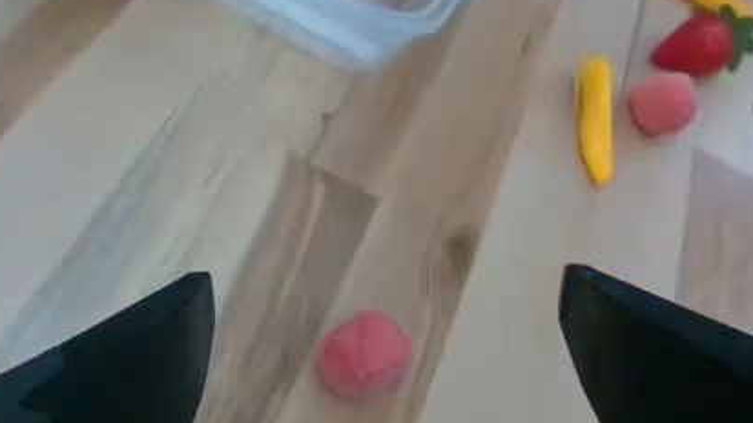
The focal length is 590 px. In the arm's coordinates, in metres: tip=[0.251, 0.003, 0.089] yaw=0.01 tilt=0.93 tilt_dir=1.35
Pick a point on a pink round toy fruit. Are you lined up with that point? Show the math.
Pink round toy fruit: at (367, 349)
Going straight down, the gripper lands at: (275, 403)
Offset right in the picture: about 0.023 m
Offset up in the picture: about 0.013 m
Picture right, in the arm's axes = (cos(yaw), sin(yaw)) = (cos(0.01), sin(0.01)) = (1.000, 0.010)
Picture up, in the arm's axes = (-sin(yaw), cos(yaw)) = (-0.010, 1.000)
Move = offset right * picture right + offset up * picture up = 0.023 * (1.000, 0.010) + 0.013 * (-0.010, 1.000) = (0.023, 0.013) m
New position = tip + move = (0.251, 0.003) + (0.023, 0.013) = (0.274, 0.016) m
Length of the move = sqrt(0.023^2 + 0.013^2) = 0.026 m
Lined up (within 0.02 m)? 0.026 >= 0.02, so no
